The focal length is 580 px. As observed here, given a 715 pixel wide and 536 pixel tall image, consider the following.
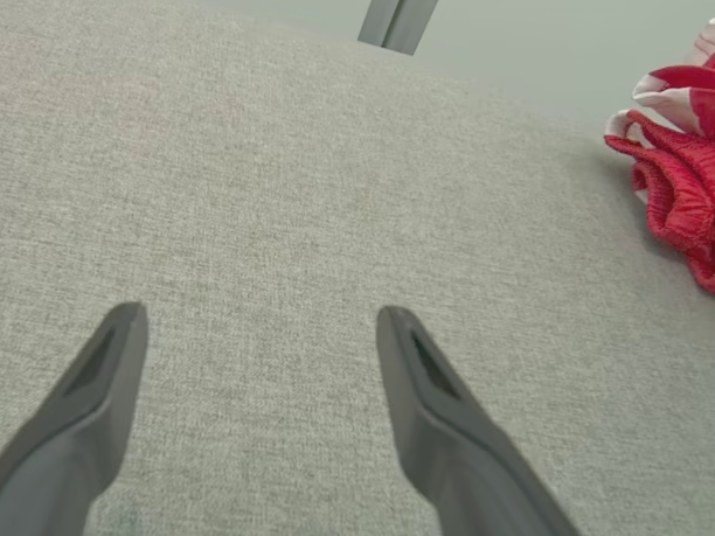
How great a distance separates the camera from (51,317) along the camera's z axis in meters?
0.16

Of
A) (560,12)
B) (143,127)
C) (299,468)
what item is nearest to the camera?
(299,468)

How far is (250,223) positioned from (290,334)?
52 millimetres

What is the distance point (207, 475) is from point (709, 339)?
227 mm

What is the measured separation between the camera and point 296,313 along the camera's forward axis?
0.636ft

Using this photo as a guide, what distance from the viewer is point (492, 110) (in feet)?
1.27

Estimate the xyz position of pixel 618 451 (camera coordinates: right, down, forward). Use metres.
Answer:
(0.086, 0.062, 0.207)

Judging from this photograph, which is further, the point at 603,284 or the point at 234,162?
the point at 603,284

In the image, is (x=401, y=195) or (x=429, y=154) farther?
(x=429, y=154)

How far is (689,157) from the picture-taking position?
30.3 centimetres

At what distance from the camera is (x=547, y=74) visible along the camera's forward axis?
80.6cm

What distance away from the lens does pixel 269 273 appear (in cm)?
20.2

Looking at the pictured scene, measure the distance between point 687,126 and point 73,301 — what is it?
297 mm

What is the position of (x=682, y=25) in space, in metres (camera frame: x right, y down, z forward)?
(0.390, -0.296, 0.784)

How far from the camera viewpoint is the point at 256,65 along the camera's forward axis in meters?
0.32

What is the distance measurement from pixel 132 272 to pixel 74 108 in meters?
0.10

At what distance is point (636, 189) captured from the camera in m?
0.35

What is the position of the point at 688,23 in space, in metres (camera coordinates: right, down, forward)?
(0.396, -0.296, 0.782)

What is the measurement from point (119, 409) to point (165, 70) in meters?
0.24

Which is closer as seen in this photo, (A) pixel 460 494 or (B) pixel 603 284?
(A) pixel 460 494

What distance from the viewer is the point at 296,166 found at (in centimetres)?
25.4

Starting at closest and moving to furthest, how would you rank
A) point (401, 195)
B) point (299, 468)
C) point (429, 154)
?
point (299, 468)
point (401, 195)
point (429, 154)

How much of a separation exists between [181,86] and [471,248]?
0.15m
